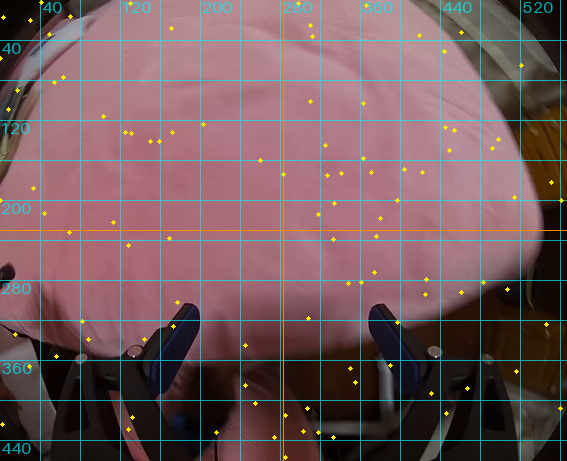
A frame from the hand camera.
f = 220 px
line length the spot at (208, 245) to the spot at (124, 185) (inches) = 3.9
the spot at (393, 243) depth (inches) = 5.8
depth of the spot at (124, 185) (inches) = 5.7
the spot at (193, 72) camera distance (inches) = 6.2
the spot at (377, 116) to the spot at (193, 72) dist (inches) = 7.5
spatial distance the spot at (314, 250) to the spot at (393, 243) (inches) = 2.4
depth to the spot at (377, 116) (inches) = 6.3
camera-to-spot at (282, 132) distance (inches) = 6.1
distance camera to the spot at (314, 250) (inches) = 5.7
